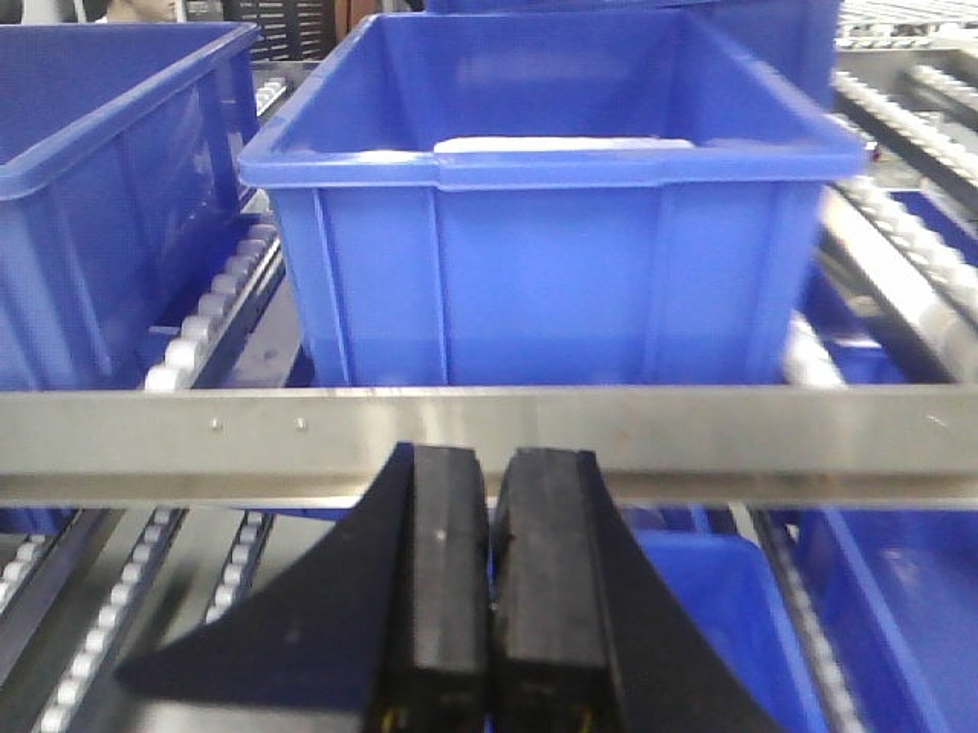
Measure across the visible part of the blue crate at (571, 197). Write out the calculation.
Physical size ≈ 32.1 cm
Opposite edges: (274, 199), (818, 196)
Size in pixels = sqrt((818 - 274)^2 + (199 - 196)^2) = 544 px
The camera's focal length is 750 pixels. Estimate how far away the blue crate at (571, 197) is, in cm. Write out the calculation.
Depth = focal length * physical size / size in pixels = 750 * 32.1 / 544 = 44.3 cm
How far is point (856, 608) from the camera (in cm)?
82.5
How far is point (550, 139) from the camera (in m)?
0.903
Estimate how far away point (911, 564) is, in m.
1.000
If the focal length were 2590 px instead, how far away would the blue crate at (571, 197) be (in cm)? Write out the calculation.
Depth = focal length * physical size / size in pixels = 2590 * 32.1 / 544 = 152.8 cm
